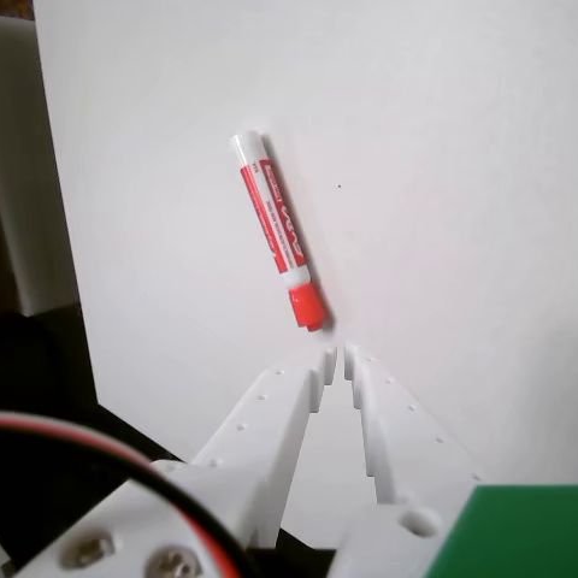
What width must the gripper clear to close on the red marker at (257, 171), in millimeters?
Just about 18 mm.

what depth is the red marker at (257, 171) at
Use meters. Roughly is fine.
The depth is 0.24 m.

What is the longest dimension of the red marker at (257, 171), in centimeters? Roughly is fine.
Around 12 cm, longest side.

